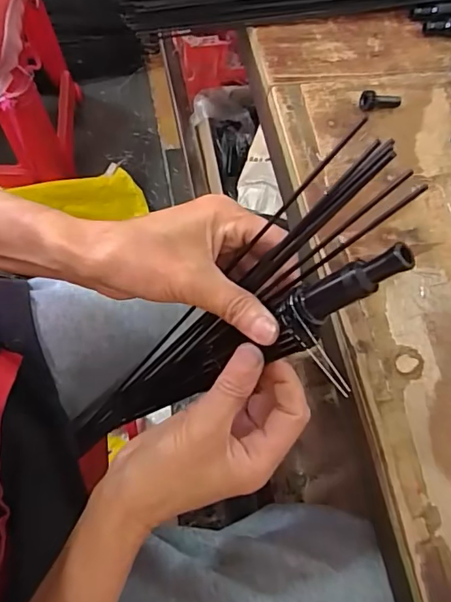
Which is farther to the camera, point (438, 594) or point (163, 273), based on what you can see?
point (438, 594)

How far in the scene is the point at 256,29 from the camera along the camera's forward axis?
47.4 cm

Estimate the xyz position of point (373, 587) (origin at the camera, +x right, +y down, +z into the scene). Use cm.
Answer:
(10.6, 20.6, 37.4)

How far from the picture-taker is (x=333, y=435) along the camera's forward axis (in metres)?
1.07

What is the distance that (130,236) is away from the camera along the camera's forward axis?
0.28m

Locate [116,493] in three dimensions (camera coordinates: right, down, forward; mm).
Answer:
(-63, 109, 285)

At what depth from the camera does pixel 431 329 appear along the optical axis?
0.40 meters

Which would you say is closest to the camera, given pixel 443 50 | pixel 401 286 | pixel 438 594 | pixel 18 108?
pixel 438 594

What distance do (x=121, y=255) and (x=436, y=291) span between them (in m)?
0.27

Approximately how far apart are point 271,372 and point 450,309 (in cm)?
19.2

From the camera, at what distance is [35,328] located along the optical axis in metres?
0.44

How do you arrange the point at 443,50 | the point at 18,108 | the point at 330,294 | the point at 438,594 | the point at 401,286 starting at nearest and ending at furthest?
the point at 330,294, the point at 438,594, the point at 401,286, the point at 443,50, the point at 18,108

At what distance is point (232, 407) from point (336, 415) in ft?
2.77

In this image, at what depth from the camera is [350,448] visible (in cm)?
104.8

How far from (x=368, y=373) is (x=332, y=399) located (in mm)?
742

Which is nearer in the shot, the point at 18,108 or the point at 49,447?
the point at 49,447

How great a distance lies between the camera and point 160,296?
27.8 centimetres

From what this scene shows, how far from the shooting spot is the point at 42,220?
289 mm

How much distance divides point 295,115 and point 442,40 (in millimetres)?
194

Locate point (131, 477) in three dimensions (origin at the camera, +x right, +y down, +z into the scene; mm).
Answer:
(-55, 100, 284)

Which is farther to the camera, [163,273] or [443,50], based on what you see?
[443,50]

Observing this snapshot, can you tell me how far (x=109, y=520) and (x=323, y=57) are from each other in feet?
1.46

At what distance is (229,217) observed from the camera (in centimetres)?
28.1
